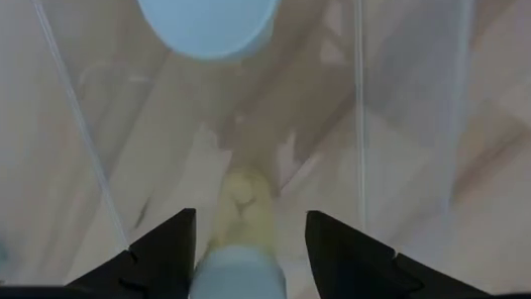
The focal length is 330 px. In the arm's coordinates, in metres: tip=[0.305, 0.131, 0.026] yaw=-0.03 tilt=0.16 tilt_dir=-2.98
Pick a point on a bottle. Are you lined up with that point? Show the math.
Bottle: at (238, 275)
Where the gripper would land: (257, 229)
Gap right in the picture ≈ -0.004 m
Gap up in the picture ≈ 0.002 m
Picture right, in the arm's axes = (cos(yaw), sin(yaw)) = (cos(-0.03), sin(-0.03)) = (1.000, -0.030)
Picture up, in the arm's axes = (-sin(yaw), cos(yaw)) = (0.030, 1.000)
Move = gap right × picture right + gap up × picture up = -0.004 × (1.000, -0.030) + 0.002 × (0.030, 1.000) = (-0.004, 0.002) m
Goal = tip + move = (0.305, 0.131) + (-0.004, 0.002) = (0.301, 0.133) m
Distance to move = √((-0.004)² + 0.002²) = 0.004 m
Lined up (within 0.02 m)? 0.004 < 0.02, so yes
